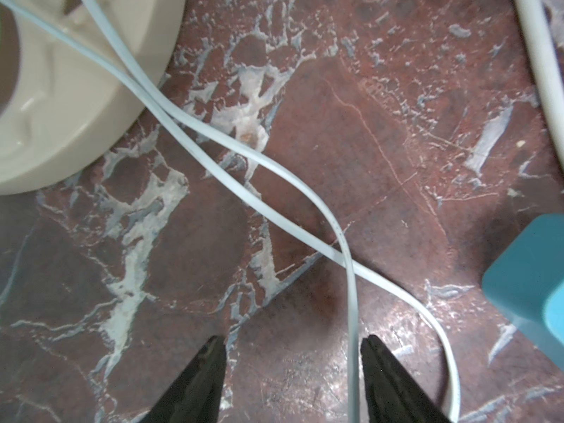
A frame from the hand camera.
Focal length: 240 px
Please state the horizontal and vertical adjustment that aligns the gripper's axis with the light-blue power strip at (557, 282).
A) left 9.5 cm and up 2.8 cm B) right 9.5 cm and up 2.8 cm C) left 9.5 cm and down 2.8 cm D) right 9.5 cm and down 2.8 cm
B) right 9.5 cm and up 2.8 cm
What's the range from the camera to the light-blue power strip at (557, 282)?
A) 4.8 cm B) 8.5 cm
B) 8.5 cm
